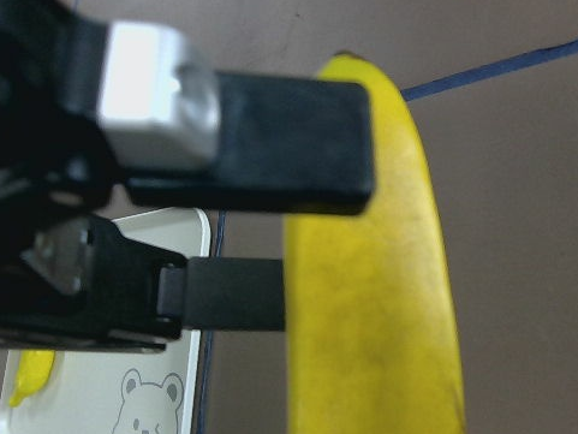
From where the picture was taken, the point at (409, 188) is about 12.3 centimeters away.
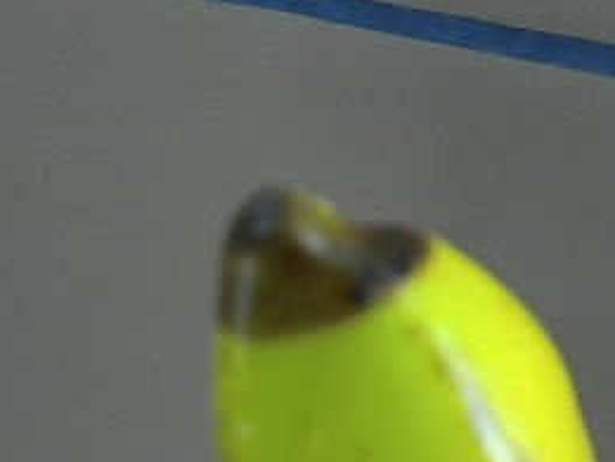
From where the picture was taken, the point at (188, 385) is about 38.9 centimeters away.
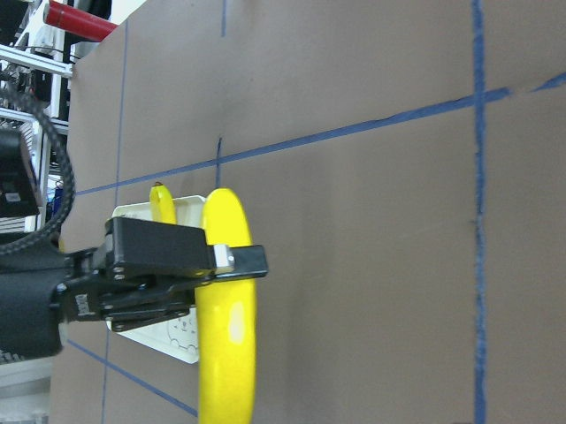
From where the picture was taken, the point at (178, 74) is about 77.1 centimeters away.
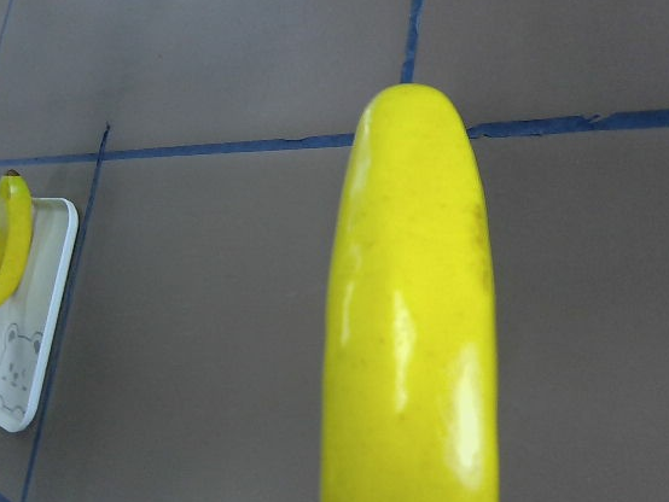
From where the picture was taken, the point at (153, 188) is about 56.7 centimeters away.
